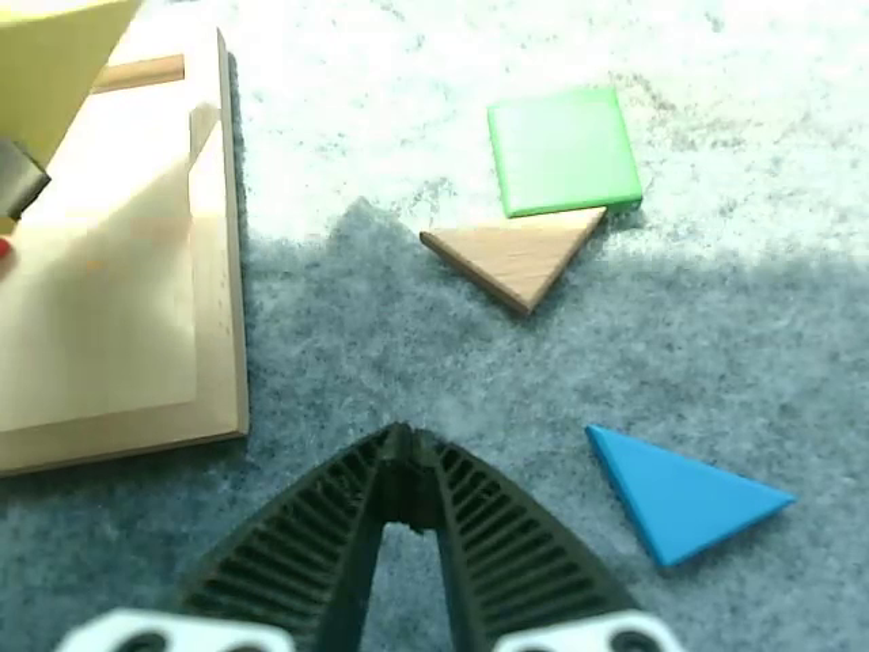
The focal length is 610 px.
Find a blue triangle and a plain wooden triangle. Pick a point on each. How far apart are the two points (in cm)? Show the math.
Blue triangle: pixel (686, 496), depth ≈ 13.8 cm
Plain wooden triangle: pixel (523, 260), depth ≈ 15.4 cm
Difference across the image ≈ 6.5 cm
Depth difference = 15.4 - 13.8 = 1.6 cm
Total distance = √(difference across the image² + depth difference²) = √(6.5² + 1.6²) = 6.7 cm
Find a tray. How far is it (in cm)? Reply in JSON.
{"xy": [224, 272], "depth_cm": 15.7}
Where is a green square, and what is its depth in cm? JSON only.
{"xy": [564, 151], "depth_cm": 16.2}
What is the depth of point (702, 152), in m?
0.171
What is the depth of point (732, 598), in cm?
13.9
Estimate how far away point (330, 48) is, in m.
0.186
